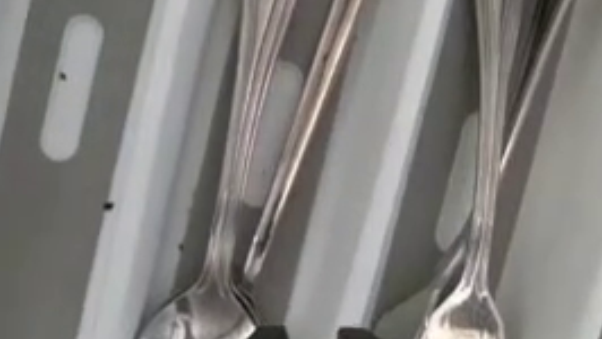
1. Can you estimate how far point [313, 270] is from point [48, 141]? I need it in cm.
8.5
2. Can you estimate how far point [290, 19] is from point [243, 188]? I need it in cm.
5.0
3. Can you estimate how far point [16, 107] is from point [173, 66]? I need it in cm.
6.0
